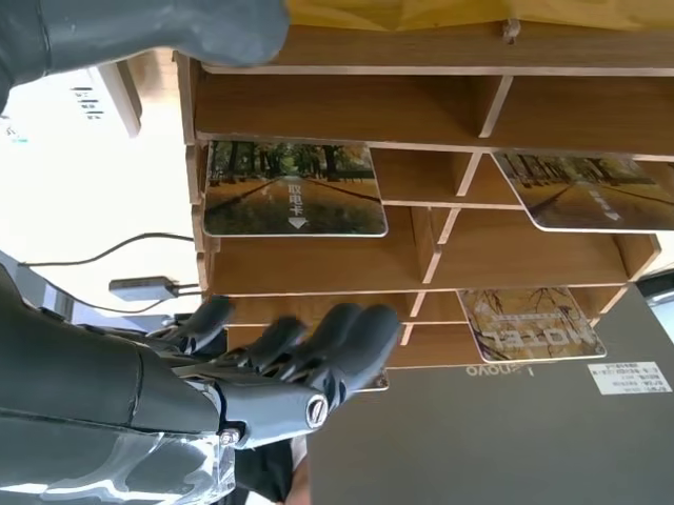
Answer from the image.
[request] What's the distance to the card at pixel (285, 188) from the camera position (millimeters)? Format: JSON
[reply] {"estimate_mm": 137}
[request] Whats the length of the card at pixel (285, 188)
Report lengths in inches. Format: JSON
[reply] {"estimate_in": 2.1}
